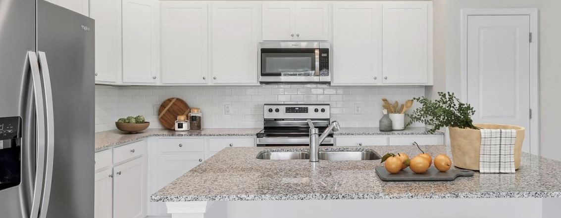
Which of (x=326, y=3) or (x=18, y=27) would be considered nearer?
(x=18, y=27)

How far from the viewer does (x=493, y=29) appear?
3.60 meters

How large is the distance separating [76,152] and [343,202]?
131 cm

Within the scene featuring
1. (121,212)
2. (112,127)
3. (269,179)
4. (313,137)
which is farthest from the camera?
(112,127)

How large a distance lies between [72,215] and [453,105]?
187cm

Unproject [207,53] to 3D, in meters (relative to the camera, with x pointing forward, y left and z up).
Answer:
(4.23, 0.70, 0.55)

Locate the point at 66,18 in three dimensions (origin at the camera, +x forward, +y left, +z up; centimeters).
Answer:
(208, 99, 43)

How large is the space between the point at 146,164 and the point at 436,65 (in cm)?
283

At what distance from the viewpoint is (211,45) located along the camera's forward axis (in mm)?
4231

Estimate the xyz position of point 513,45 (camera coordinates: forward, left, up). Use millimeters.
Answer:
(3600, -2073, 567)

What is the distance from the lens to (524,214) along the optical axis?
188cm

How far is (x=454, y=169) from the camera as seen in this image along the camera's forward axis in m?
1.78

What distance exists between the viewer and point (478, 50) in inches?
143

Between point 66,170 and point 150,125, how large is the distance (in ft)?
8.31

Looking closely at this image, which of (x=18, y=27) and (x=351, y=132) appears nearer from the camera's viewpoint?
(x=18, y=27)

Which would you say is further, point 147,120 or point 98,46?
point 147,120

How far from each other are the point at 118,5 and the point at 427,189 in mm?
3311

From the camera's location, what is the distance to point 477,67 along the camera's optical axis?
366 centimetres

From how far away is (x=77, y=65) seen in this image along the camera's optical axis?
2.19m

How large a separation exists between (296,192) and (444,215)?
2.61 ft

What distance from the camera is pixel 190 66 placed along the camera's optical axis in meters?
4.25

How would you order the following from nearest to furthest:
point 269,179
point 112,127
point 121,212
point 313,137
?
point 269,179 → point 313,137 → point 121,212 → point 112,127

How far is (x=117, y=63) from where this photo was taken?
386 cm
